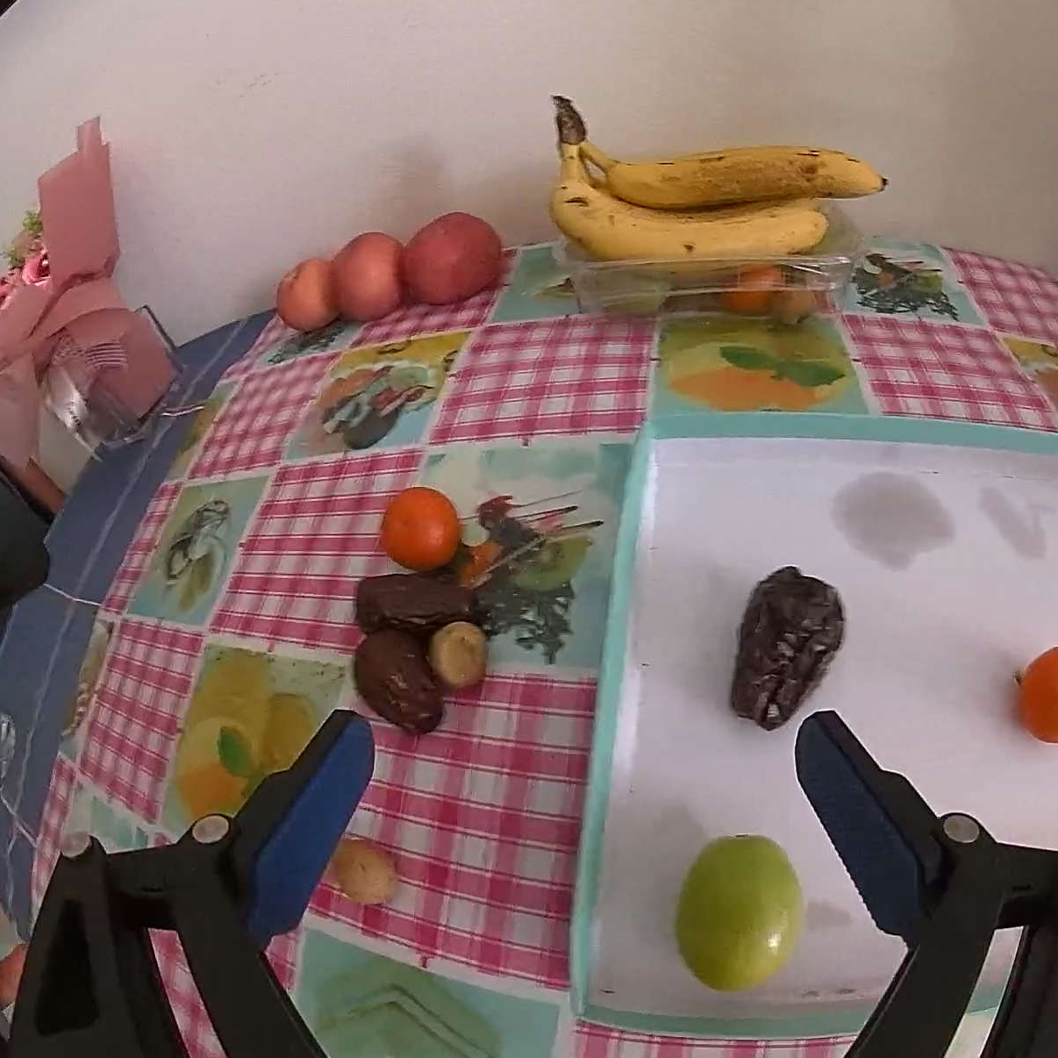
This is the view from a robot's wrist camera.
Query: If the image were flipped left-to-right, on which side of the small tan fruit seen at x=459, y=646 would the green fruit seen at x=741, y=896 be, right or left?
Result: left
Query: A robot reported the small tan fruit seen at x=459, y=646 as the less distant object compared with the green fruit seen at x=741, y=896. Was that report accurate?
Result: no
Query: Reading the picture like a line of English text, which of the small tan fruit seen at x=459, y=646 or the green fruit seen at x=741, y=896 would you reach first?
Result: the small tan fruit
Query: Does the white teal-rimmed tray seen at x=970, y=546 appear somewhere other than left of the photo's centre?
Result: yes
